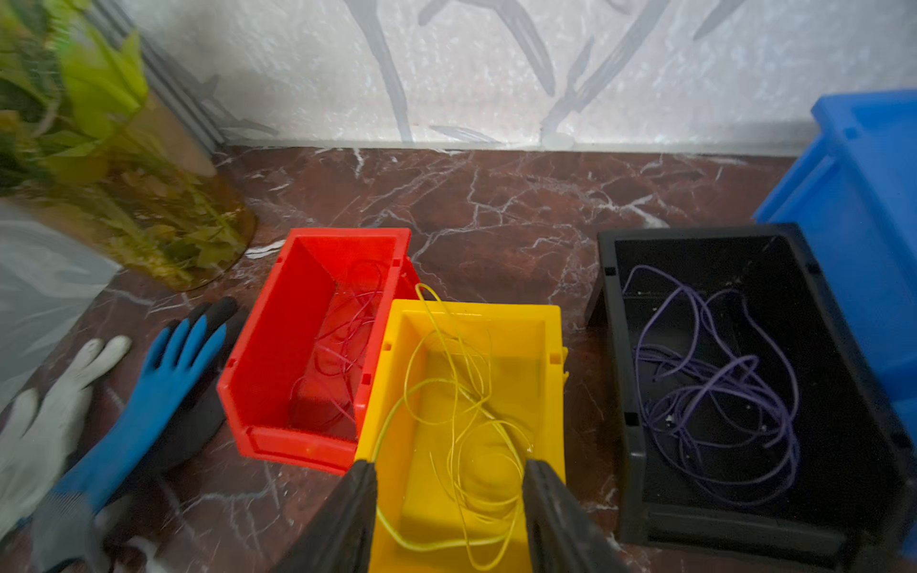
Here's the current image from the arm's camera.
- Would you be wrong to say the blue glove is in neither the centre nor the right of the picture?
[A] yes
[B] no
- B
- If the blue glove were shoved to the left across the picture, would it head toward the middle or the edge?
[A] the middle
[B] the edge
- B
